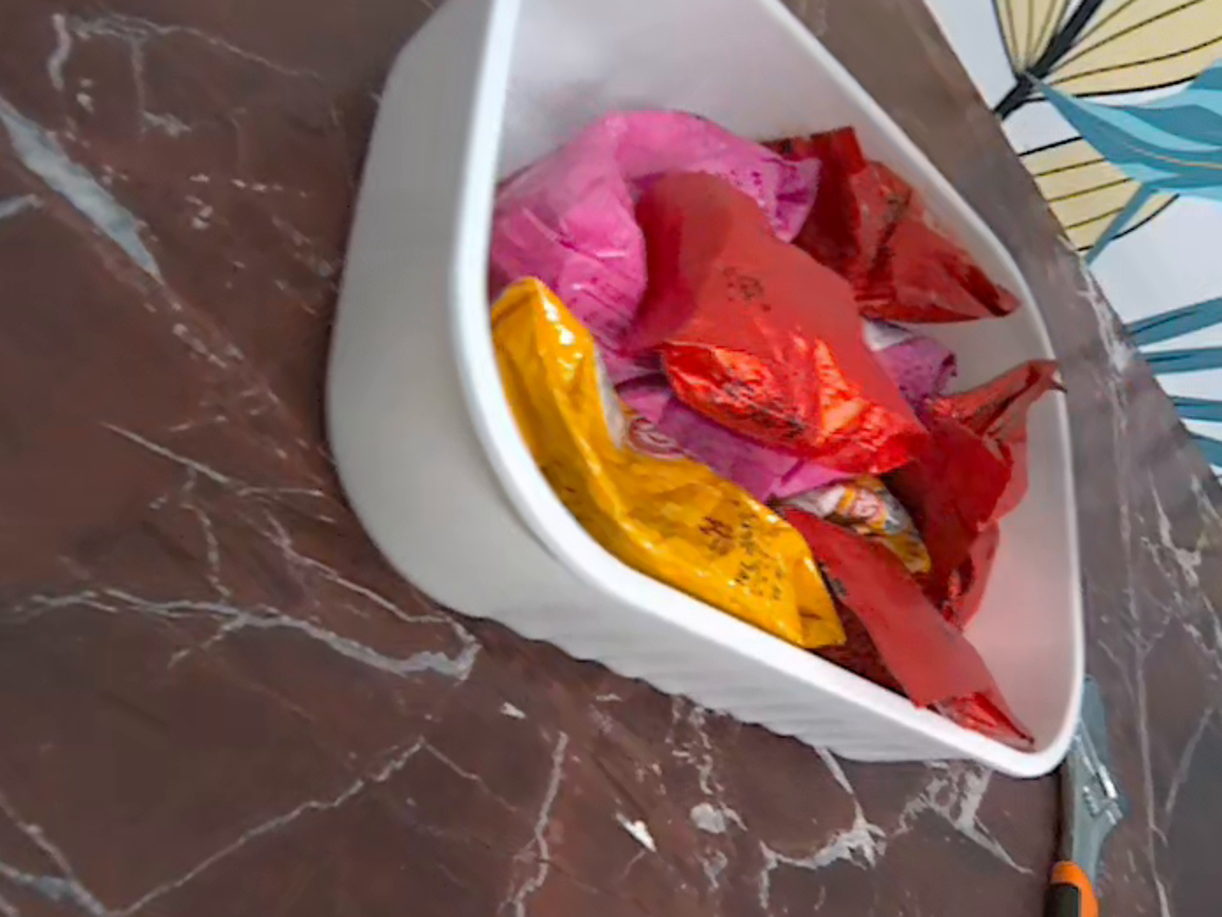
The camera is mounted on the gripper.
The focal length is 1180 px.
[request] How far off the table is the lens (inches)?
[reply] 8.3
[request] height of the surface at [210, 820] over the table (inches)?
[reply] 0.0
